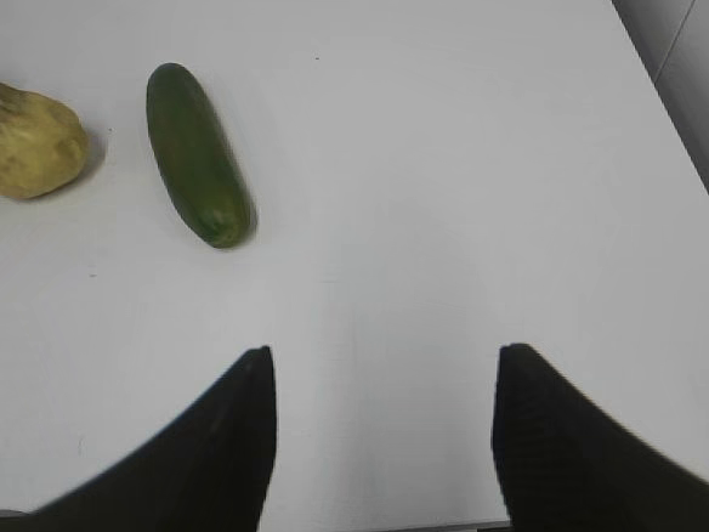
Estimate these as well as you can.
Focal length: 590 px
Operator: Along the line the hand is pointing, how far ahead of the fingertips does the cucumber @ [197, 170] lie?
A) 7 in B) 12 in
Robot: B) 12 in
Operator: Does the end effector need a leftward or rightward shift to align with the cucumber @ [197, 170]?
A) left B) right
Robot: A) left
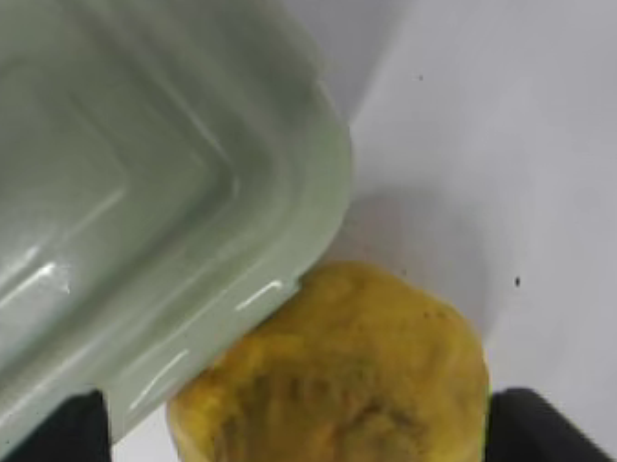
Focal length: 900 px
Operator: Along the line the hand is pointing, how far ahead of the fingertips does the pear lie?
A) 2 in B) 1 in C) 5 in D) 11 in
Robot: A) 2 in
